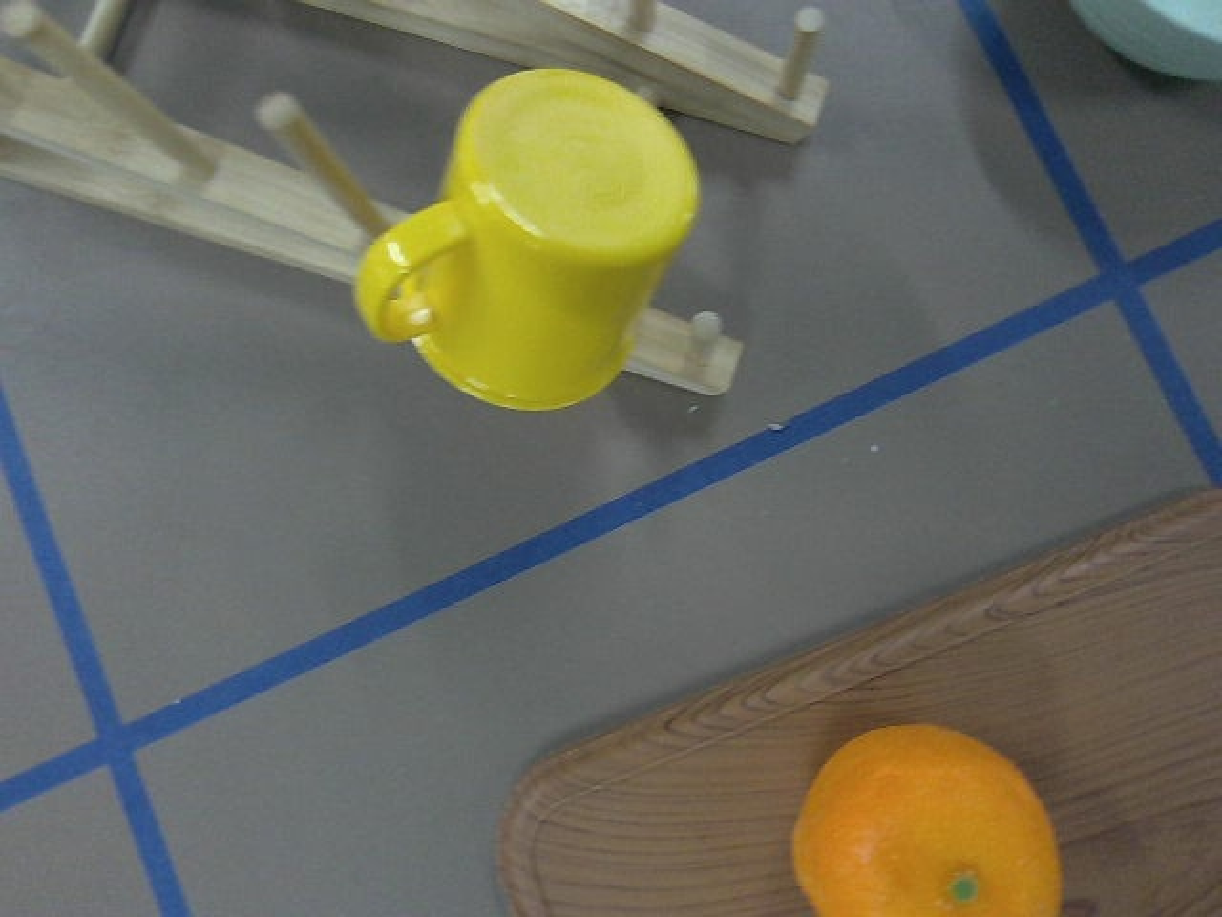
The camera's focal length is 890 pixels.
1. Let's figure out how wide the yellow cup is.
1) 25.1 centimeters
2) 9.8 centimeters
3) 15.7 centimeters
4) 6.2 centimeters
4) 6.2 centimeters
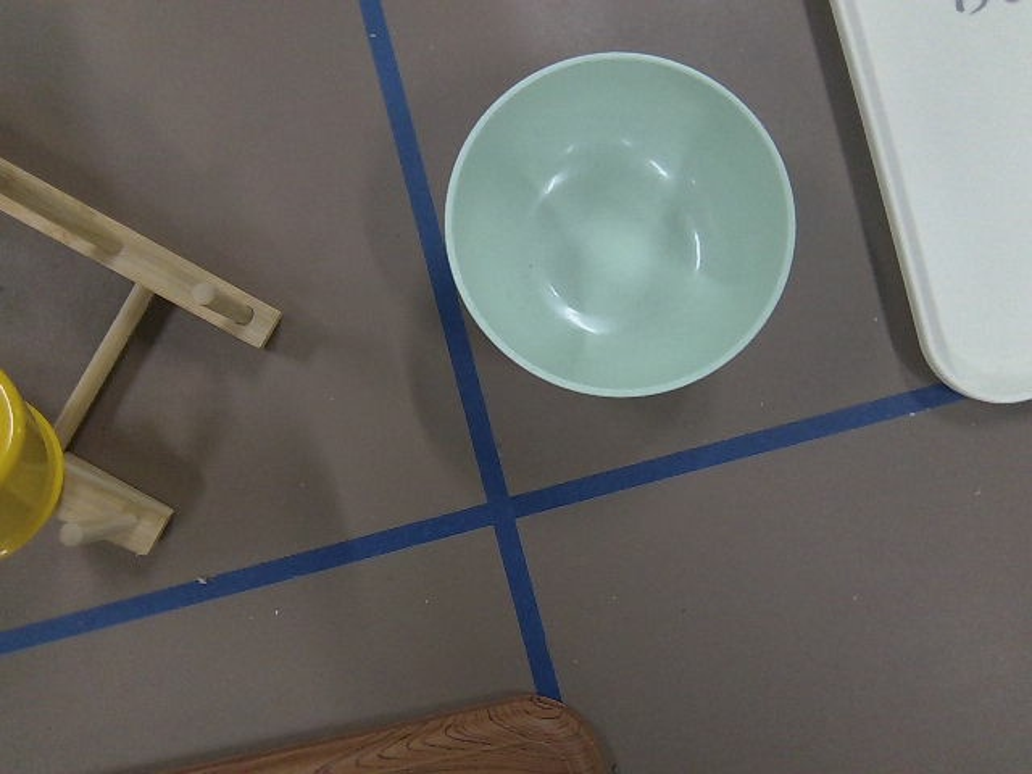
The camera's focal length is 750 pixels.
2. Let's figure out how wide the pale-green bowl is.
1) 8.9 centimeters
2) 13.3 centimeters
2) 13.3 centimeters
